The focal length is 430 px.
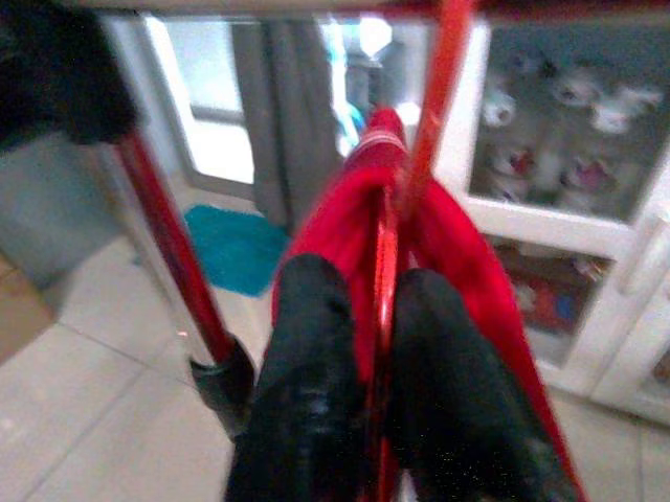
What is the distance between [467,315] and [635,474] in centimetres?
99.8

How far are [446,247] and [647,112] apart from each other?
2.021 feet

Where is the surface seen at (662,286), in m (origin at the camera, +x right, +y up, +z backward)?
(0.490, -0.063, -0.628)

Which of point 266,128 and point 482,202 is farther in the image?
point 266,128

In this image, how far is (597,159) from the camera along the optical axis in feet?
2.067

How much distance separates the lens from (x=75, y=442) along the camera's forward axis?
37.52 inches

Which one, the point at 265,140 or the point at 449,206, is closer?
the point at 449,206

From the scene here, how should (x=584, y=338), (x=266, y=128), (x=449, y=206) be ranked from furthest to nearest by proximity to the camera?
(x=266, y=128)
(x=584, y=338)
(x=449, y=206)

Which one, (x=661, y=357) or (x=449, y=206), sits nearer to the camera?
(x=449, y=206)

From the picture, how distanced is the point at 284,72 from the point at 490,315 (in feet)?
3.211

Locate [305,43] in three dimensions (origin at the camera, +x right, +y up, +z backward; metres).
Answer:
(-0.063, 0.445, -0.940)

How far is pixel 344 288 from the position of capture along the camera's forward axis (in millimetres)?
81

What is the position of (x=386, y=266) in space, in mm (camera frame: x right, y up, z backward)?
(11, -5, -91)

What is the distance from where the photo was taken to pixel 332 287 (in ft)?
0.254

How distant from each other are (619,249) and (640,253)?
2.7 centimetres

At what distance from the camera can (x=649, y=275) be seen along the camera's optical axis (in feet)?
2.063

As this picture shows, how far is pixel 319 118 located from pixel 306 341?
1030mm

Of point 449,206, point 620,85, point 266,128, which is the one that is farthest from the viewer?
point 266,128

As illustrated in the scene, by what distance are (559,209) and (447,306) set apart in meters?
0.683

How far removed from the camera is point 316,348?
0.063 metres

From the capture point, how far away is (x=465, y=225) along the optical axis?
10.7cm

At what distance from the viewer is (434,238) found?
109 mm

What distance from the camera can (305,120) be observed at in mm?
1049
